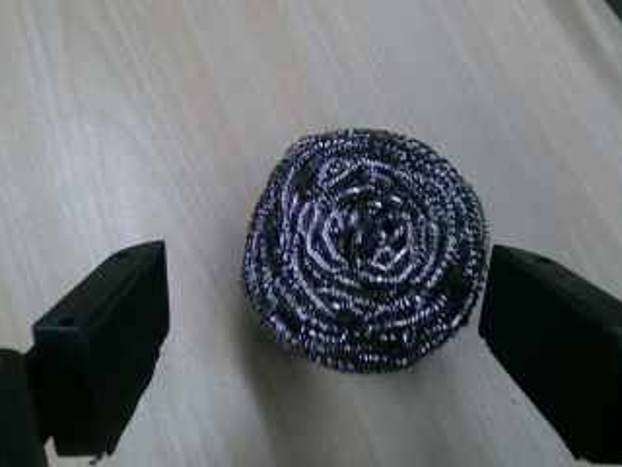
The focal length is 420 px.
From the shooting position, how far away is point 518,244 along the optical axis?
0.438 feet

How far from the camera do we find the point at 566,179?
0.137 metres

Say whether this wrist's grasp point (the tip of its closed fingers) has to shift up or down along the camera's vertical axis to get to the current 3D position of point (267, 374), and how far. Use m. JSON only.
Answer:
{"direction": "down", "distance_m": 0.034}

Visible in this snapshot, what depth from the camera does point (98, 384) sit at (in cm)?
6.4

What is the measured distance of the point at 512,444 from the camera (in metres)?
0.126

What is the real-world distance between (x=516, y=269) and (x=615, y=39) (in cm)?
10.5

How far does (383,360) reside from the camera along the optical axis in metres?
0.094

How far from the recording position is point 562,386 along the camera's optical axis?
77 millimetres

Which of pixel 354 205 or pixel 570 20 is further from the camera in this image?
pixel 570 20

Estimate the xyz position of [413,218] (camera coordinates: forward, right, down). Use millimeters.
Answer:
(94, 22, -3)

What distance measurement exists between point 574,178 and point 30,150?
0.578 feet

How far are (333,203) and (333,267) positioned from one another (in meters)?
0.014

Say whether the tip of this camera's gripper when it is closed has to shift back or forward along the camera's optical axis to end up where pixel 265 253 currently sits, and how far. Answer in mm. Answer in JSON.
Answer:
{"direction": "back", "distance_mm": 18}

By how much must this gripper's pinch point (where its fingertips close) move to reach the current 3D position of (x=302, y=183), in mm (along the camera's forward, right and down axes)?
(-17, -3, -20)

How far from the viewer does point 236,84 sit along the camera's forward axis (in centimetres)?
13.9

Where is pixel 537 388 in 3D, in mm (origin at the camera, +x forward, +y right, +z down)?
(83, 43, 29)

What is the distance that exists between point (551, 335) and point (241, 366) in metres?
0.083

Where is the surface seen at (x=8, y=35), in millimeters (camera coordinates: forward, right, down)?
(140, -106, -69)

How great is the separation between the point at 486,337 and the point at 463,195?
3.3cm

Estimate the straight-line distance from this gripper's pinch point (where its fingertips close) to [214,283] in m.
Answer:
0.037

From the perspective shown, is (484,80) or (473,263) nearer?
(473,263)

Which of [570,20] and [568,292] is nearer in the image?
[568,292]

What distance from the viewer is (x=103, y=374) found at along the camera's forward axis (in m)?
0.066

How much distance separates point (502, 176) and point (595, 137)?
0.105 ft

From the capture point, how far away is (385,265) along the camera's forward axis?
0.093 meters
